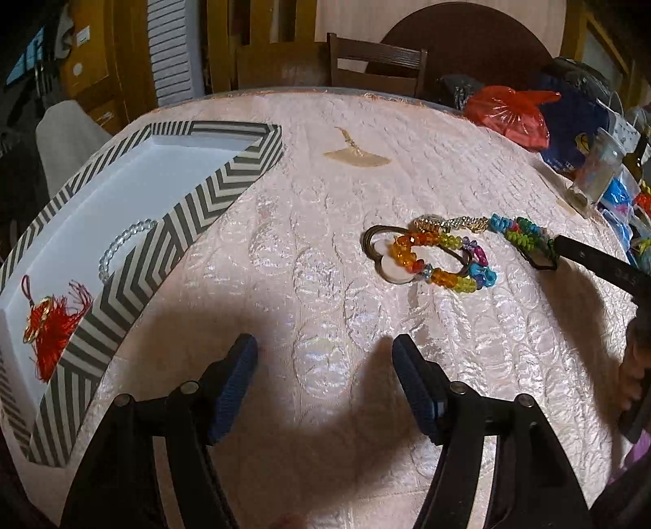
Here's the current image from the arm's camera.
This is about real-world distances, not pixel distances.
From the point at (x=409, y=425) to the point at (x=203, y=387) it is 9.4 centimetres.
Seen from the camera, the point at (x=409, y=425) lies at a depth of 10.0 centimetres.
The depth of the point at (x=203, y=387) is 7.0 centimetres.
